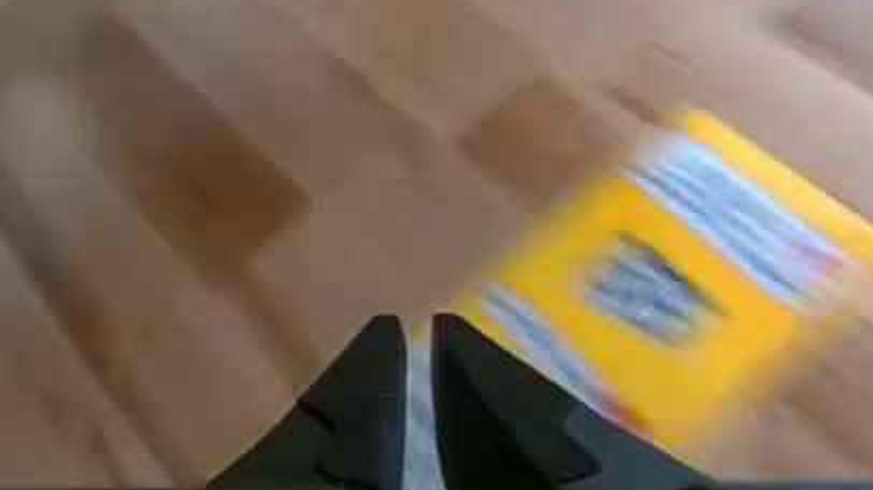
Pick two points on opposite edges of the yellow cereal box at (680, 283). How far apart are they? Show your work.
True size ≈ 7.2 cm
Endpoints: (582, 182), (775, 381)
Size in the image = √((775 − 582)² + (381 − 182)²) = 277 px
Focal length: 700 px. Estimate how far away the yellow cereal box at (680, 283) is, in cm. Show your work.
Distance from the camera = focal length × true size / size in the image = 700 × 7.2 / 277 = 18.2 cm
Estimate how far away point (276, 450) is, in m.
0.06
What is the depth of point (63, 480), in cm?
21.0
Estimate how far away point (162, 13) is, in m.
0.28
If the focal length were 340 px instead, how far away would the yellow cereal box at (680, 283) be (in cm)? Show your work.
Distance from the camera = focal length × true size / size in the image = 340 × 7.2 / 277 = 8.8 cm
